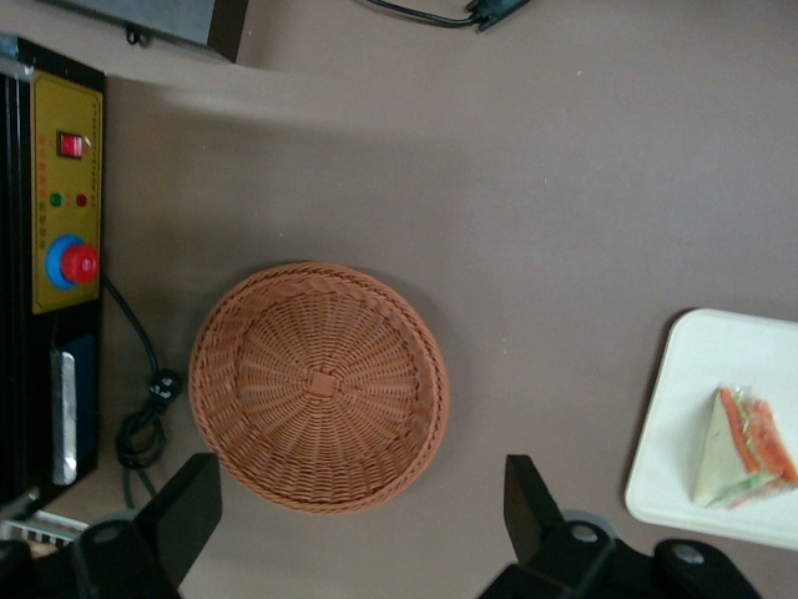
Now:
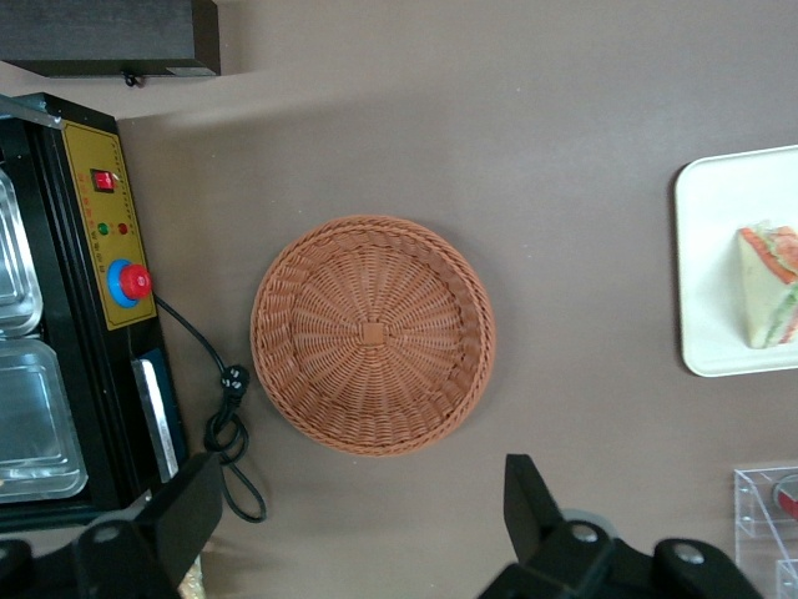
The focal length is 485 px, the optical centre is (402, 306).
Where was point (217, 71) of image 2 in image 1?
[232, 58]
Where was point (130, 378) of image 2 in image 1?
[45, 370]
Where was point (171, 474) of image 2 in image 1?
[67, 474]
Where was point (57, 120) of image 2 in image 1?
[29, 71]
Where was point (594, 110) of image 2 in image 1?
[615, 225]
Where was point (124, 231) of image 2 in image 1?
[82, 203]
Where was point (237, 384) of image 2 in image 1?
[166, 394]
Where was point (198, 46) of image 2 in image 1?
[214, 32]
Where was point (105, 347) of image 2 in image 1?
[23, 331]
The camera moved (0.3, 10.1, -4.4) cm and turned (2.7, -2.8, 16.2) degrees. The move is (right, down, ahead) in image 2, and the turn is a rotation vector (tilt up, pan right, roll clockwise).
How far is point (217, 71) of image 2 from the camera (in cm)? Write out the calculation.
In image 1: (232, 58)
Lens distortion: small
Without the rotation = (232, 58) rotated by (-2.7, 2.8, -16.2) degrees = (204, 141)
Parallax in y = 141 - 71 = 70 px
Pixels from centre = 141 - 306 = -165 px
Depth = (focal length · move down - pixels from centre · move ahead) / parallax = (485 · 10.1 - (-165) · (-4.4)) / 70 = (4898.5 - 726) / 70 = 4172.5 / 70 = 59.6 cm
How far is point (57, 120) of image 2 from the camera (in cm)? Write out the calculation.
In image 1: (29, 71)
Lens distortion: small
Without the rotation = (29, 71) rotated by (-2.7, 2.8, -16.2) degrees = (26, 210)
Parallax in y = 210 - 120 = 90 px
Pixels from centre = 210 - 306 = -96 px
Depth = (focal length · move down - pixels from centre · move ahead) / parallax = (485 · 10.1 - (-96) · (-4.4)) / 90 = (4898.5 - 422.4) / 90 = 4476.1 / 90 = 49.7 cm
